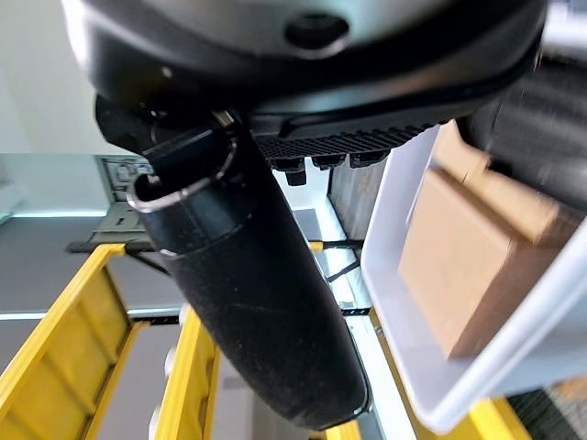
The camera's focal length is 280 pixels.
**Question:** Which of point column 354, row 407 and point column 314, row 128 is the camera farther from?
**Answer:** point column 354, row 407

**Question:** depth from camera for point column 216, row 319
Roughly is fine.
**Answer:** roughly 7 cm

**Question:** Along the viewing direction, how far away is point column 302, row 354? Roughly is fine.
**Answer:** roughly 8 cm

